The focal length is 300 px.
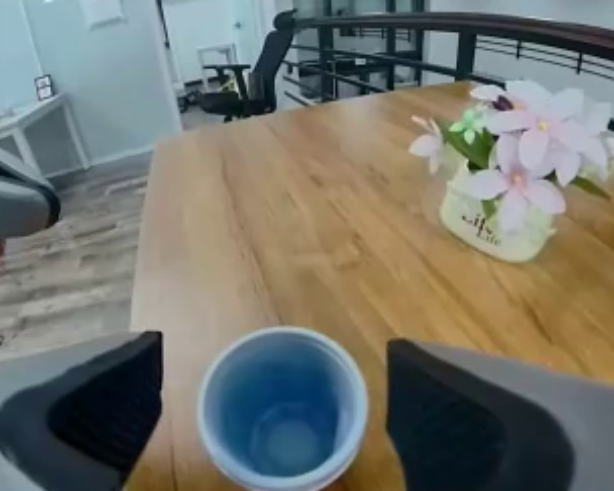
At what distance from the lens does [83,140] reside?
2318 millimetres

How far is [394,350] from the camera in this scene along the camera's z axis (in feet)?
0.305

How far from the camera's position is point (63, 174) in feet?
7.775

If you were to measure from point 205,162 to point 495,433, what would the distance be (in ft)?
1.875

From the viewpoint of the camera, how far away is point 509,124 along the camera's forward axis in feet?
0.665

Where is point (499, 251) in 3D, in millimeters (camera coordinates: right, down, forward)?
(208, 12, 312)

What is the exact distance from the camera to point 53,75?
1.859 metres

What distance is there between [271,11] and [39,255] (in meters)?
2.764

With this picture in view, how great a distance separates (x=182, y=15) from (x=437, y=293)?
463.6 centimetres

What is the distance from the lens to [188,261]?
13.65 inches

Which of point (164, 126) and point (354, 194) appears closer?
point (354, 194)

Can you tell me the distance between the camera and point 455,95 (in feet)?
2.513

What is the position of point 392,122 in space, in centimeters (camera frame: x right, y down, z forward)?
(19.5, -26.5, 63.2)

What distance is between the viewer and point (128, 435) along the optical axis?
0.225 ft

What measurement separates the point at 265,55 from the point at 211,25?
7.294 feet

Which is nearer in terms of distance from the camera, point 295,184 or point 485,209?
point 485,209

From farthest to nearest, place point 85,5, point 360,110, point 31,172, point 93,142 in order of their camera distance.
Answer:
point 93,142
point 85,5
point 360,110
point 31,172

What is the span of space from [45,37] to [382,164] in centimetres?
303.8

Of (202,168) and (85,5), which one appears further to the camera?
(85,5)

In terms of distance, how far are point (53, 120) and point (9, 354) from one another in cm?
220.7

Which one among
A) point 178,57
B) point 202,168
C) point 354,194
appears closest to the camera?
point 354,194

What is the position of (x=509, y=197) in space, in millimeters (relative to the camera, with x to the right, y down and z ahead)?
(155, -31, 214)

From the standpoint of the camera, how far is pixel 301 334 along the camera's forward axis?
13.6cm
